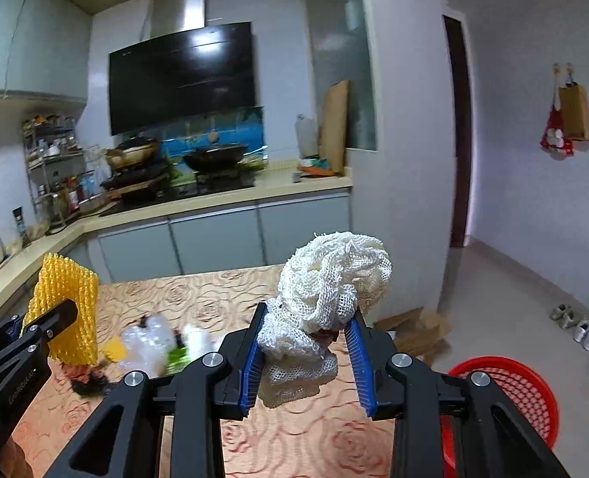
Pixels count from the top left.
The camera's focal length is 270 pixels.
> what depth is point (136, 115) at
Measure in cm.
114.5cm
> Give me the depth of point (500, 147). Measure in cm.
147.5cm
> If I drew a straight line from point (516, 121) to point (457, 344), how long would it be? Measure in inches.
62.0in
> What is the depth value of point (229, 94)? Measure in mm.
1226mm
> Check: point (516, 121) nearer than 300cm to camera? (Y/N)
Y
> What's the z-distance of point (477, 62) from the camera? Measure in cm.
139.2cm
